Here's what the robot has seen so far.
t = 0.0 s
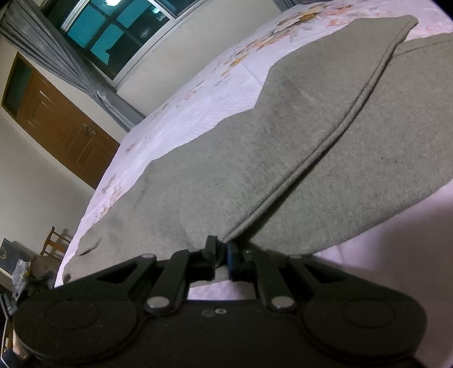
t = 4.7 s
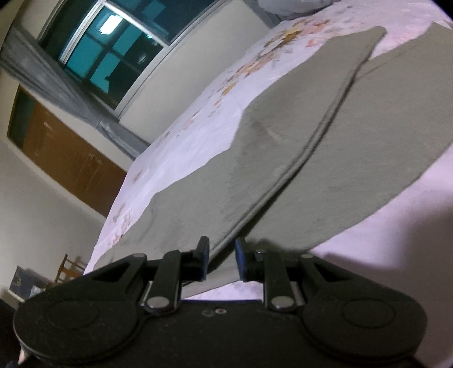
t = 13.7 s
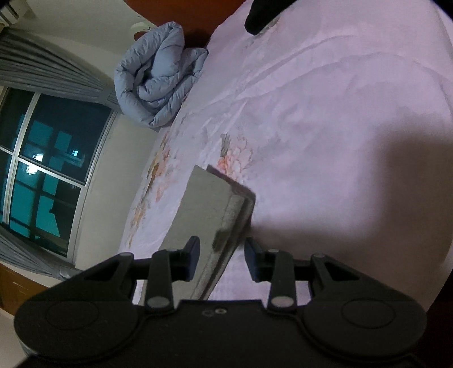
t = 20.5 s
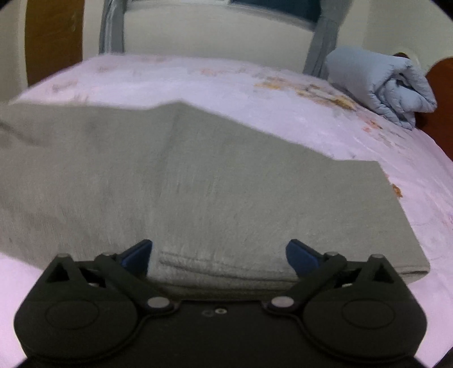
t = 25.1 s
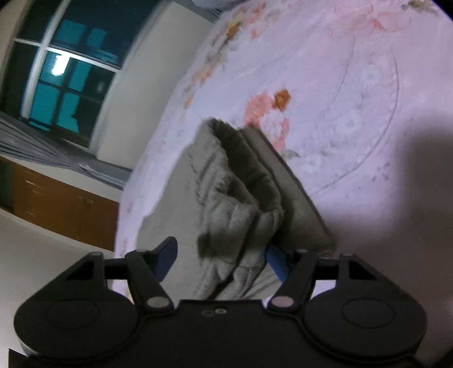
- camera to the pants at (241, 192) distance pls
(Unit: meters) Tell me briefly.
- I'd say 0.14 m.
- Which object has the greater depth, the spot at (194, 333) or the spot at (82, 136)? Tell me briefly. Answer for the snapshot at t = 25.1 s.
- The more distant is the spot at (82, 136).
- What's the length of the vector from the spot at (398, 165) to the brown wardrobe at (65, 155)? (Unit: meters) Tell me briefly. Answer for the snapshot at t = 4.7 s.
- approx 2.66 m
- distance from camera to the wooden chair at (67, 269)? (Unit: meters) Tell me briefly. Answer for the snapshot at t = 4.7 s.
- Its depth is about 1.60 m.
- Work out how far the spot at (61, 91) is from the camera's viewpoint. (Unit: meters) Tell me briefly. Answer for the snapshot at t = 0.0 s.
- Close to 1.46 m.
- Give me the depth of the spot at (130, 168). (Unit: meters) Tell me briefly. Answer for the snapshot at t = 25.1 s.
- It's about 1.88 m away.
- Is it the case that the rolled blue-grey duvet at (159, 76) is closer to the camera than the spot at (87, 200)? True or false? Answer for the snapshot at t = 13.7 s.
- True
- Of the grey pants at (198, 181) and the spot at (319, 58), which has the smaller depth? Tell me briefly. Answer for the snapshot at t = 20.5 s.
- Should be the grey pants at (198, 181).
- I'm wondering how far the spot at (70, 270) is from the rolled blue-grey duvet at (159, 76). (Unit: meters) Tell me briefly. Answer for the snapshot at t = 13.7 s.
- About 1.95 m apart.
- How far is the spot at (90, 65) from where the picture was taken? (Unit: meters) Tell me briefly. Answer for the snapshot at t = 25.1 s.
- Depth: 1.29 m.
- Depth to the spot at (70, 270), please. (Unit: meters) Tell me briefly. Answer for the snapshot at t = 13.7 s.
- Close to 1.58 m.
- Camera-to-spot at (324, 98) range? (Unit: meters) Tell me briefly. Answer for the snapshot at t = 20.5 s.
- 0.60 m, roughly.
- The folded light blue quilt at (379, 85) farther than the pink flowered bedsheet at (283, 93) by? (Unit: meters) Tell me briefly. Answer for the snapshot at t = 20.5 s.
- Around 0.10 m, I think.
